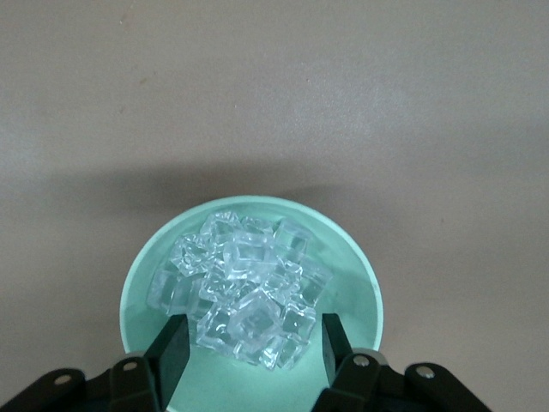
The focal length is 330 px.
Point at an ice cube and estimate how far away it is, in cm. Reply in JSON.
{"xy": [290, 235], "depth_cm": 18.7}
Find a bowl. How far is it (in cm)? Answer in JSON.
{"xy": [216, 382], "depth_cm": 20.6}
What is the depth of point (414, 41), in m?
0.198
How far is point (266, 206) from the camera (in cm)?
17.2
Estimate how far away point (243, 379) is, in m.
0.211
